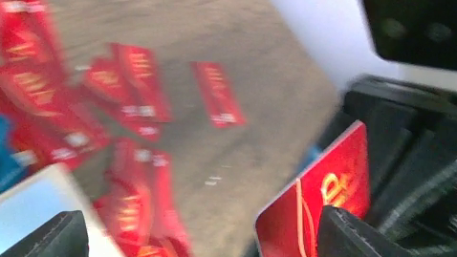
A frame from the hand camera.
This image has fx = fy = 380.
Operator: With pixel x growing to the right, is the x of the red VIP card near (223,108) minus the x of the red credit card near (136,62) negative or positive?
Robot: Positive.
Operator: If I stand where the camera is, which way do I move my hand to go from the red VIP card near (223,108) to the red credit card near (136,62), right or left?
Robot: Left.
Operator: Using the usual image convention with the origin at the top-left corner, which has a smaller row index: the red VIP card near (223,108) or the red credit card near (136,62)?
Robot: The red credit card.
